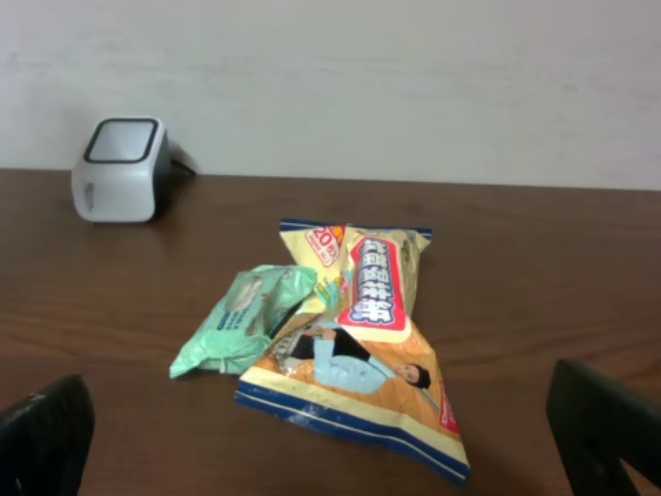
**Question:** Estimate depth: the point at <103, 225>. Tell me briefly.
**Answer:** It's about 19.2 inches away.

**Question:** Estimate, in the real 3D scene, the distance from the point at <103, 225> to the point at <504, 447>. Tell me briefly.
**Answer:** About 17.5 inches, straight-line.

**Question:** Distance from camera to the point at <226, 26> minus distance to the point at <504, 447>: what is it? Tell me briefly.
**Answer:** Close to 9.5 inches.

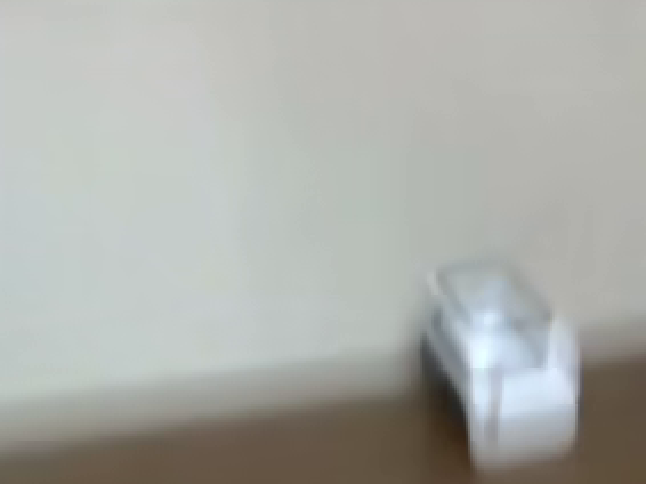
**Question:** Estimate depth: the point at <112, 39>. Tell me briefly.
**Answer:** It's about 22.3 inches away.

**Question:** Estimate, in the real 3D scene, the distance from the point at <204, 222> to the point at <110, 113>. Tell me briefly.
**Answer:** About 4.4 inches, straight-line.

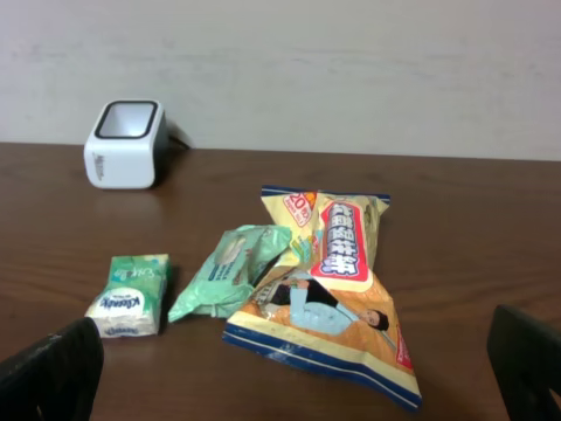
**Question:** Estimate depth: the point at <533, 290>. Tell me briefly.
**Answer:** It's about 13.6 inches away.

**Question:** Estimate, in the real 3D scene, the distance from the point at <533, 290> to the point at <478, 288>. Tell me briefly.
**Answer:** About 2.0 inches, straight-line.

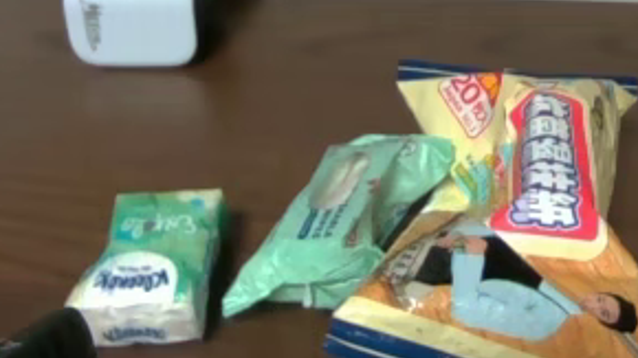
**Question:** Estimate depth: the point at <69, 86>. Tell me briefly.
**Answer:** It's about 20.1 inches away.

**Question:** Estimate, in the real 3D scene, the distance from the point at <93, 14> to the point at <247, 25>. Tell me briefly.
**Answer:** About 4.7 inches, straight-line.

